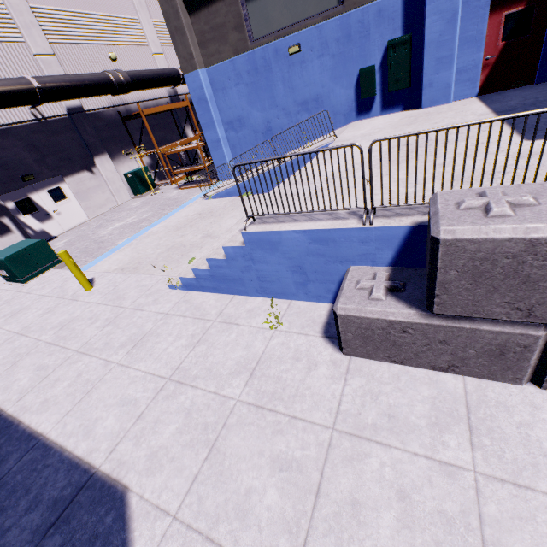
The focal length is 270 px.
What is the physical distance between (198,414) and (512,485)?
10.4 ft

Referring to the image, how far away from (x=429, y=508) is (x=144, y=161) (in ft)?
70.4

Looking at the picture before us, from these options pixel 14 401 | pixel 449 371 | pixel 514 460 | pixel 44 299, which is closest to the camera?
pixel 514 460

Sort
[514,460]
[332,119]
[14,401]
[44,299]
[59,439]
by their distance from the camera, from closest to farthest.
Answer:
[514,460]
[59,439]
[14,401]
[44,299]
[332,119]

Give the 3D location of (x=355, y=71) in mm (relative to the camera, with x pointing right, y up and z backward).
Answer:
(3209, 7864, -10641)

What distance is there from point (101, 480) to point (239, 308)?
296 centimetres

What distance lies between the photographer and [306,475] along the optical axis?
2666 mm

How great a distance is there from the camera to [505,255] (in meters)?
2.20

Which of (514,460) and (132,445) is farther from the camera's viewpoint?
(132,445)

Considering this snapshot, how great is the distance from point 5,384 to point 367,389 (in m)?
6.23

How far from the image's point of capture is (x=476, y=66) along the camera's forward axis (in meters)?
9.08

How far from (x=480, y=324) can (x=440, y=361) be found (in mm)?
671

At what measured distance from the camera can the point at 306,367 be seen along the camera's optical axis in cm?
370

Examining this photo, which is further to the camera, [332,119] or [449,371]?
[332,119]

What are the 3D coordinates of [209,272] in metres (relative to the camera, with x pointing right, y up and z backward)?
(-1.27, 0.03, -5.44)

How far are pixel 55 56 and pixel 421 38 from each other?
55.4 ft

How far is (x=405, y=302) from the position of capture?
10.1 feet

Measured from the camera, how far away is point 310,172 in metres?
6.56

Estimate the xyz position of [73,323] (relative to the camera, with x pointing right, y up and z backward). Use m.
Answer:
(-4.49, -1.12, -6.15)

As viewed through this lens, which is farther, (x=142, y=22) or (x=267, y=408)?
(x=142, y=22)

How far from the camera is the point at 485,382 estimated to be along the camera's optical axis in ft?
9.77

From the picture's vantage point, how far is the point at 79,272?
23.5 ft

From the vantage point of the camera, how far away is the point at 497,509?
2.16m
